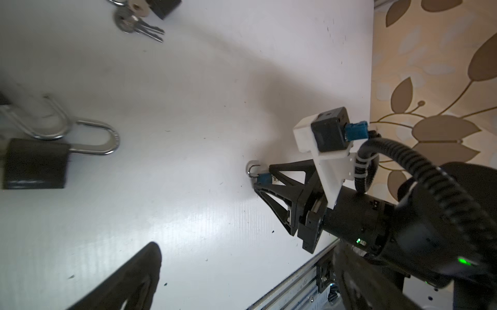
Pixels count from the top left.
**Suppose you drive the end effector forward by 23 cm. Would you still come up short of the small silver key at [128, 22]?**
No

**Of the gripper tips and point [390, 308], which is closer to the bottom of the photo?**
Point [390, 308]

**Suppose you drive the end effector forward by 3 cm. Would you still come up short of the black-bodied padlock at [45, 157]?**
Yes

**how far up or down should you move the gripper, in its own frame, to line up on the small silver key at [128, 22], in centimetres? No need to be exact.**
12 cm up

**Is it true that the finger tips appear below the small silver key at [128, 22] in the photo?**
Yes

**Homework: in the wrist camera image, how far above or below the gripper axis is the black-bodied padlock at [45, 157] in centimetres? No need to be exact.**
3 cm up

